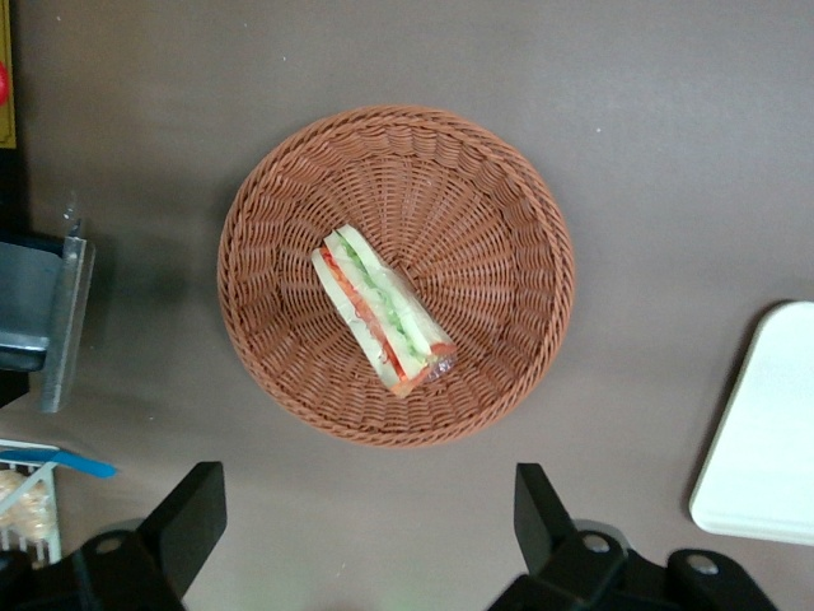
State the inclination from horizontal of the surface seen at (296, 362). 56 degrees
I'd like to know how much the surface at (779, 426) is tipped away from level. 1 degree
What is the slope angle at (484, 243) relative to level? 5 degrees
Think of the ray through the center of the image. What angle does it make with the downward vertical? 19 degrees
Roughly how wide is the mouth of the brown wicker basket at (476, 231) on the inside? 27 centimetres
